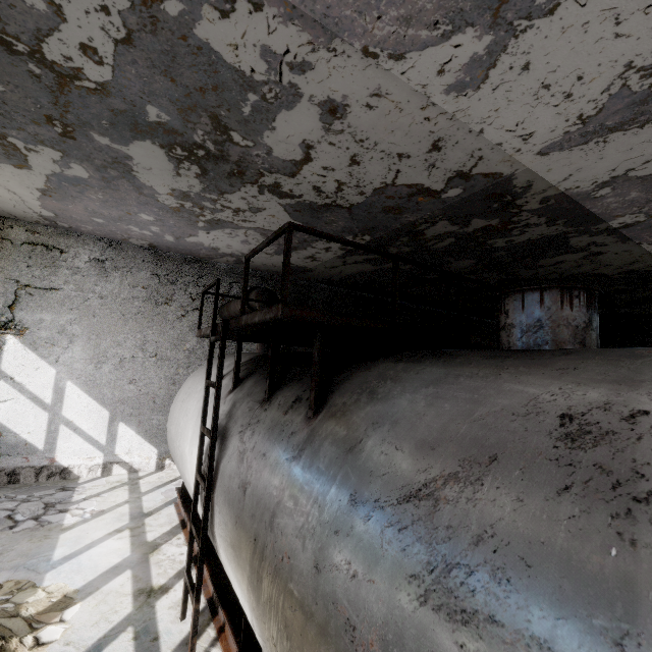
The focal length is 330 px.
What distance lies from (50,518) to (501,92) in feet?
35.4

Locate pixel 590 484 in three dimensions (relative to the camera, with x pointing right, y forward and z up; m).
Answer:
(1.00, 1.23, -0.60)

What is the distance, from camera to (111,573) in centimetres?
523

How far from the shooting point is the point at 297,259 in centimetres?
1066

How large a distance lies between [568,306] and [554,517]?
1.70 meters

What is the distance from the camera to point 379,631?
1485 mm

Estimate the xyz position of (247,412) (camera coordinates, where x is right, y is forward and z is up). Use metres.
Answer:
(-0.97, 4.00, -1.06)

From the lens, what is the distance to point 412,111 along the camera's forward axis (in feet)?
14.2

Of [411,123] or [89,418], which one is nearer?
[411,123]

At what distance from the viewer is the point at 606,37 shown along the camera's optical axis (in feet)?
10.6

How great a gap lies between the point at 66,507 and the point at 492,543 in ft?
30.7

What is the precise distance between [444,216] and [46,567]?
31.8 ft

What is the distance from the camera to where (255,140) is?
5.06 meters

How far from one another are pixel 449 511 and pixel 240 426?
288cm

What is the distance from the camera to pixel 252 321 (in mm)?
3342

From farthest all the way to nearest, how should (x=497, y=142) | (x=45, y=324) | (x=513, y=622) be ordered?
(x=45, y=324), (x=497, y=142), (x=513, y=622)

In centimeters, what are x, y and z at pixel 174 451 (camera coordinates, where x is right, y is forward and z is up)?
(-309, 665, -257)

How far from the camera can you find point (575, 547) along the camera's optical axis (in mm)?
1122

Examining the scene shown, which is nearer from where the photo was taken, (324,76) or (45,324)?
(324,76)

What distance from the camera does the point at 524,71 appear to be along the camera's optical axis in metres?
3.66

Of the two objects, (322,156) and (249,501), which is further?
(322,156)

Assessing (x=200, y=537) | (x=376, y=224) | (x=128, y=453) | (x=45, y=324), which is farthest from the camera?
(x=128, y=453)

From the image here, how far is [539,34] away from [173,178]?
19.4 ft
